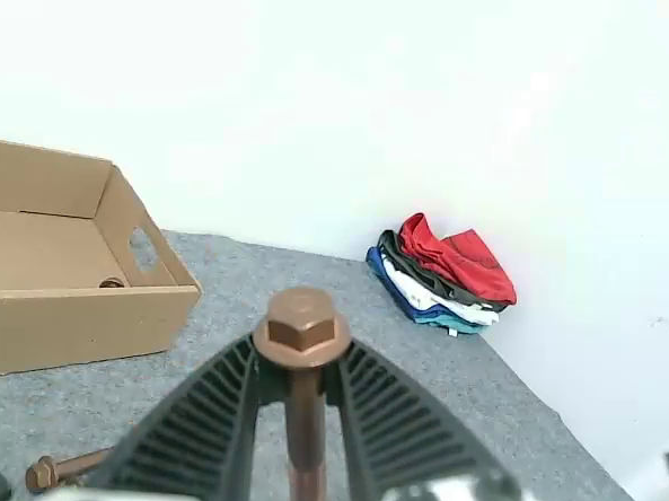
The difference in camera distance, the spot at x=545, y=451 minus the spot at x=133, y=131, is 4.4 inches.
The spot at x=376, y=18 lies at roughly 21.7 inches from the camera.
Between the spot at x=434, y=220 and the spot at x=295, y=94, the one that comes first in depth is the spot at x=295, y=94.
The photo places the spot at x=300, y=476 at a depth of 5.4 inches.
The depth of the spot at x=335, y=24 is 20.9 inches.
